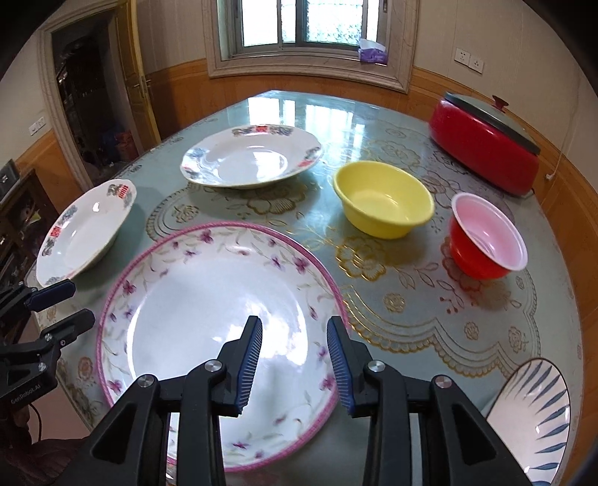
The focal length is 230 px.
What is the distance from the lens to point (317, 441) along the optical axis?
0.13m

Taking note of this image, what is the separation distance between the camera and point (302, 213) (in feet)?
0.88

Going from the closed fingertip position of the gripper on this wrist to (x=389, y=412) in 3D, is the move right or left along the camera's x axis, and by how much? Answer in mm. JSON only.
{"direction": "right", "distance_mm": 27}

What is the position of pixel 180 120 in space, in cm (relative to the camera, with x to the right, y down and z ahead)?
(-111.2, -137.2, 173.2)

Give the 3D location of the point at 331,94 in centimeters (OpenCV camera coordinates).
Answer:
(23.1, -103.0, 113.7)

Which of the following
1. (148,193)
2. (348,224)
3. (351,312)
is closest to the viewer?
(351,312)

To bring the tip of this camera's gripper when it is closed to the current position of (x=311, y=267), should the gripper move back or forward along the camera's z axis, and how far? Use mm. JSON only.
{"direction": "forward", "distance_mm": 59}

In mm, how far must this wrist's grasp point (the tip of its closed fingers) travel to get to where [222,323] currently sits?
78

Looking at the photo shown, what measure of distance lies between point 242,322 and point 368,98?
1426mm

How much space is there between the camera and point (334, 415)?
14.2 centimetres

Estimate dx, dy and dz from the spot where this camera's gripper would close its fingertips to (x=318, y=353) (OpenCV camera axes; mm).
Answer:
(16, 30, 29)

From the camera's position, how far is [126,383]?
0.427 ft

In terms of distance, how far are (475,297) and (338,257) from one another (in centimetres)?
16.9

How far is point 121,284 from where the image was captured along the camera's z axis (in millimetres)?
173

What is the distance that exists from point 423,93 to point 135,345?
1512mm

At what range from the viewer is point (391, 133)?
17.97 inches

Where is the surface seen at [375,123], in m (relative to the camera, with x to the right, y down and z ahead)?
(0.210, -0.357, 0.492)

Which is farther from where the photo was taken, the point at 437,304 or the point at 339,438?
the point at 437,304

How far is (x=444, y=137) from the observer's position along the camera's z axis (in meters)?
0.39

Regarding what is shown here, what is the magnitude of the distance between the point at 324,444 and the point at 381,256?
187mm

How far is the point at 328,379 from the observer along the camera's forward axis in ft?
0.46

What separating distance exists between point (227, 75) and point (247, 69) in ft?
0.62

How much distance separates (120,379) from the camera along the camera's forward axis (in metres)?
0.13

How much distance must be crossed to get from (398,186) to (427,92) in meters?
1.20

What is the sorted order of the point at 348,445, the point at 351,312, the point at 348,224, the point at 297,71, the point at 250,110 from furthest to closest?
the point at 297,71 > the point at 250,110 > the point at 348,224 > the point at 351,312 > the point at 348,445

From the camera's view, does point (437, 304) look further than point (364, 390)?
Yes

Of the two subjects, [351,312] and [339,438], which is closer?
[339,438]
